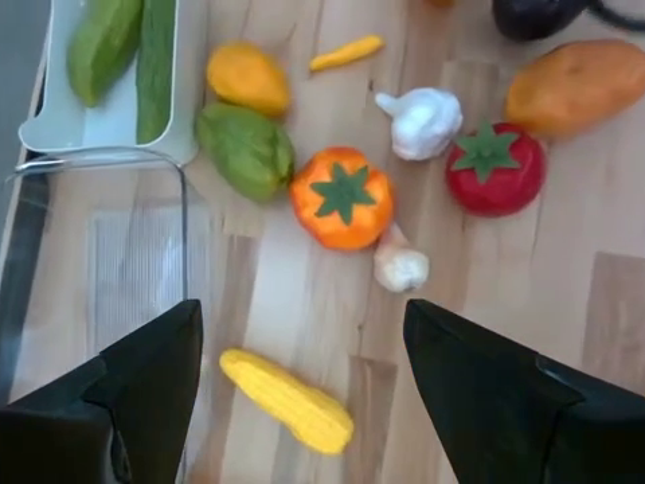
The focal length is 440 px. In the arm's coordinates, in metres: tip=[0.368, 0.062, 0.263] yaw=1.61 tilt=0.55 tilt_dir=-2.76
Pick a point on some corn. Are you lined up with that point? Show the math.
Corn: pixel (286, 398)
Spot straight below the gripper: (341, 320)
Offset right in the image: about -0.042 m
Offset up in the image: about -0.060 m
Image right, in the arm's axes = (cos(yaw), sin(yaw)) = (cos(1.61), sin(1.61)) = (-0.039, 0.999)
Image up, in the arm's axes = (-sin(yaw), cos(yaw)) = (-0.999, -0.039)
Move = offset right * image right + offset up * image up = -0.042 * (-0.039, 0.999) + (-0.060) * (-0.999, -0.039) = (0.062, -0.040) m
Goal = tip + move = (0.368, 0.062) + (0.062, -0.040) = (0.430, 0.022) m
Length of the move = sqrt(0.062^2 + (-0.040)^2) = 0.074 m
Lined up (within 0.02 m)? 0.074 >= 0.02, so no
